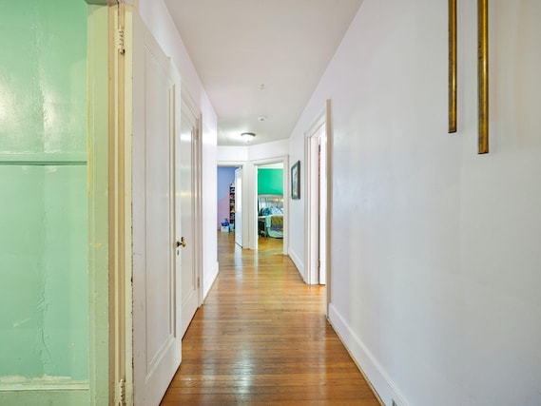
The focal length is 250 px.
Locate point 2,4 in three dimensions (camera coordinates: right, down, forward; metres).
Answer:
(-1.37, -1.02, 1.18)

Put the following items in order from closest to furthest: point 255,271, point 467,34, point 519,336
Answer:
point 519,336
point 467,34
point 255,271

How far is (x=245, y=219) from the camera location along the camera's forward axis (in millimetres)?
5854

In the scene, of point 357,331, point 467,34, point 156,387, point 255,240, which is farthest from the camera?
point 255,240

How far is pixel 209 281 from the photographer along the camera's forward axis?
3203 mm

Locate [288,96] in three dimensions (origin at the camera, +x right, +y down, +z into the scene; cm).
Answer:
(22, -139, 322)

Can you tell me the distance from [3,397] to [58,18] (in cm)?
200

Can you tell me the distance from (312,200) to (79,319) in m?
2.96

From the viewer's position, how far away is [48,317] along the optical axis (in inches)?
48.4

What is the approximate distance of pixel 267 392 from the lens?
4.95ft

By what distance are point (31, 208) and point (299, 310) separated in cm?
239

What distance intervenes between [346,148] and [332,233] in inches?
31.9

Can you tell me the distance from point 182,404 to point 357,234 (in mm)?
1553

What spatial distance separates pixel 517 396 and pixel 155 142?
5.73 ft

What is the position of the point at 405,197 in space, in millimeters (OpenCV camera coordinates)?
(670, -28, 1267)

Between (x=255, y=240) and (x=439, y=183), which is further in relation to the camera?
(x=255, y=240)

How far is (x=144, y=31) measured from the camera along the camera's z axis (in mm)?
1195

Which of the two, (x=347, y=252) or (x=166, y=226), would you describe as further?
(x=347, y=252)

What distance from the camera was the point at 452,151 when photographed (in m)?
0.97

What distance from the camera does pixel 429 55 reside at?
1092 millimetres

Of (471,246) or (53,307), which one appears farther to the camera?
(53,307)

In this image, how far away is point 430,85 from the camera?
1089 millimetres

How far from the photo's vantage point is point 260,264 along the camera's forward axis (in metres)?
4.46
